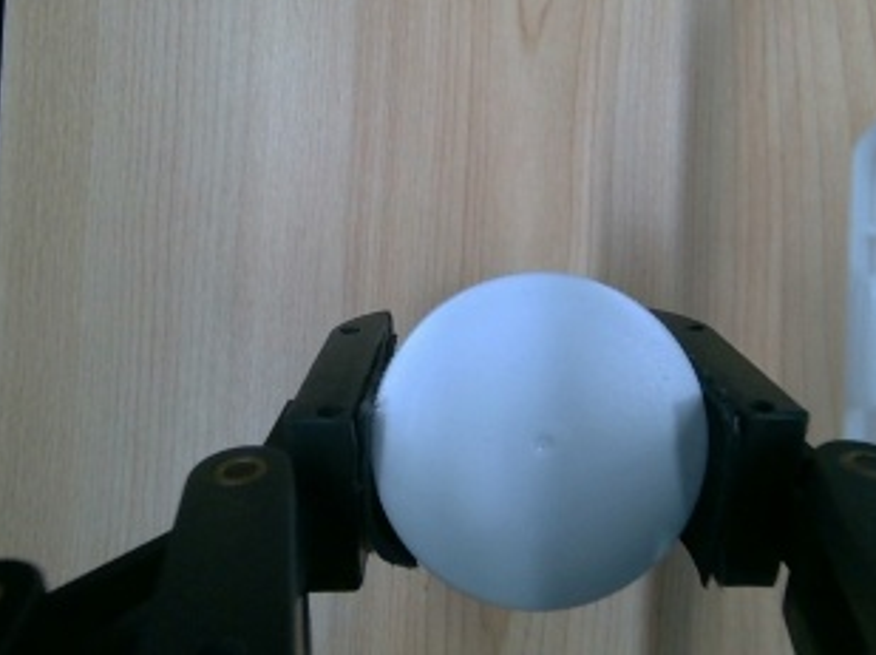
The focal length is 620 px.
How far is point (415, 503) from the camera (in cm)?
7.7
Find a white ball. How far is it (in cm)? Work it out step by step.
Pixel: (540, 457)
Edges: (541, 273), (541, 608)
Size in the image = 608 - 273 = 335 px
Real size ≈ 4.2 cm
Distance = focal length * real size / size in the image = 620 * 4.2 / 335 = 7.8 cm
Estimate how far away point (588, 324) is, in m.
0.080
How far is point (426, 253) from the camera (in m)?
0.146
